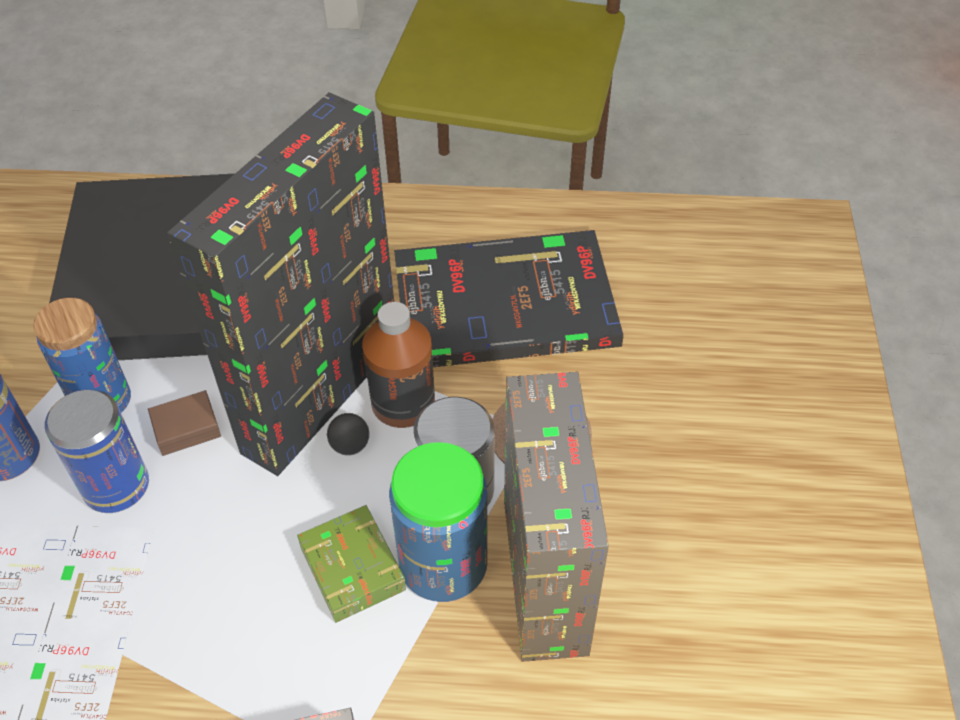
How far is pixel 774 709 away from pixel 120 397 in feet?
2.296

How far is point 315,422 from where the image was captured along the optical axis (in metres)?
1.111

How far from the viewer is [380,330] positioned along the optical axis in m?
1.049

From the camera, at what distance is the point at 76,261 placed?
48.15 inches

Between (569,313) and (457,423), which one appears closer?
(457,423)

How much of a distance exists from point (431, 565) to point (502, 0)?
5.436 feet

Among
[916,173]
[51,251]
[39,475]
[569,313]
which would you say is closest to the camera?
[39,475]

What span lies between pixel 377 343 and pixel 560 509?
0.981 ft

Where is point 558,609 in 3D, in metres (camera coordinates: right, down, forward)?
(0.064, 0.204, 0.894)

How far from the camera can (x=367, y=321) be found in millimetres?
1112

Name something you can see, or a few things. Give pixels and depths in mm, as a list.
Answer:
- can (97, 450): 987 mm
- box (290, 278): 951 mm

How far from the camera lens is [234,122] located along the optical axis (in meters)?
2.781

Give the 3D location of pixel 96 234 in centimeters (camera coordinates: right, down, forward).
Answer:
(-43.7, -14.3, 124.9)

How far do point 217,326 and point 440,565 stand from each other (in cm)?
28.0

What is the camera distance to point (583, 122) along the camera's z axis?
2.067 m

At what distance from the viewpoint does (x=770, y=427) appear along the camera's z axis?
112.6 cm

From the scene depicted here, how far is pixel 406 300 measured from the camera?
47.67 inches

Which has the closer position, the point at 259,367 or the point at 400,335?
the point at 259,367
